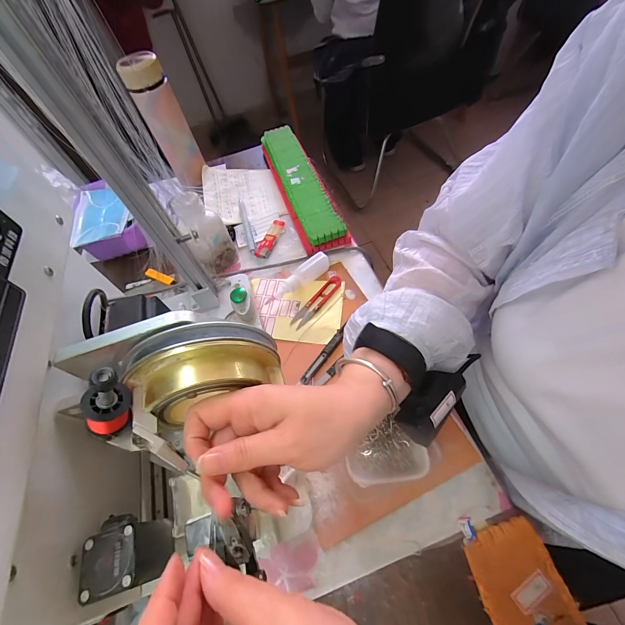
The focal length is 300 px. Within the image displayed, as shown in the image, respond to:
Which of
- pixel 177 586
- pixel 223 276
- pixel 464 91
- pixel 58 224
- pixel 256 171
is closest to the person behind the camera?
pixel 177 586

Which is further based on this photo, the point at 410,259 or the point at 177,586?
the point at 410,259

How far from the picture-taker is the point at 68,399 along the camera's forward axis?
264mm

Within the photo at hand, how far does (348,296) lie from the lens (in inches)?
17.82

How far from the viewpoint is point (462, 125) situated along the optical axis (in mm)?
1688

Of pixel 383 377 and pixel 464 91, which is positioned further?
pixel 464 91

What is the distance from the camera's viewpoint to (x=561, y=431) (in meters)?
0.216

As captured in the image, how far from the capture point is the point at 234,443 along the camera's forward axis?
20.0 cm

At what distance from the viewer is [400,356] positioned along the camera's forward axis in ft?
0.861

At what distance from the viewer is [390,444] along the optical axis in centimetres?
32.5

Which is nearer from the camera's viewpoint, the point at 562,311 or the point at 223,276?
the point at 562,311

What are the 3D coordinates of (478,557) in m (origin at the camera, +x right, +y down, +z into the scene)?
(0.151, 0.222, 0.276)

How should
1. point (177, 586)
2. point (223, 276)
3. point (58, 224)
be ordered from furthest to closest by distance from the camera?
point (223, 276)
point (58, 224)
point (177, 586)

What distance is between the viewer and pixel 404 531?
303 mm

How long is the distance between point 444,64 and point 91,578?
4.790 ft

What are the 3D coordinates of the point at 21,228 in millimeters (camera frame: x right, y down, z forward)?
(-231, -66, 240)

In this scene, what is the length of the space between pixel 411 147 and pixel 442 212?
1.289 meters

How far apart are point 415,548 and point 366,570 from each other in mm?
51

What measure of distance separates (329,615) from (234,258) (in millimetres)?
458

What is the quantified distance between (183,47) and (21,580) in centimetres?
165.9

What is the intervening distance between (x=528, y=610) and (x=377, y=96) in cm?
130.0

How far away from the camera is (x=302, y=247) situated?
1.716ft

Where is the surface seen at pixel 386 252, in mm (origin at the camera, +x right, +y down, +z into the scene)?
(353, -284, 1442)
